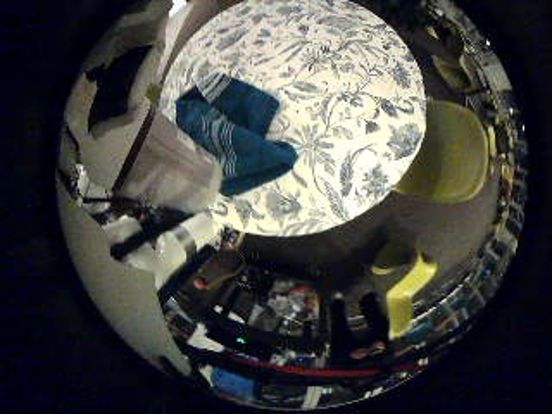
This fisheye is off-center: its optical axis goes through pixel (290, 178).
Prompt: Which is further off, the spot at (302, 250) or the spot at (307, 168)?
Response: the spot at (302, 250)

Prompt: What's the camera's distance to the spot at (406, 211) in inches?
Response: 38.0 in

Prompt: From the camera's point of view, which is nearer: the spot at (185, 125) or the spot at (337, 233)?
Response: the spot at (185, 125)

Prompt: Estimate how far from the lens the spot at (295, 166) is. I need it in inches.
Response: 11.4 in

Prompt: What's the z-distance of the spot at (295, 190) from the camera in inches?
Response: 11.7 in

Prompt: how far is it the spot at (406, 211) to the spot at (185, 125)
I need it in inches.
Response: 62.7 in

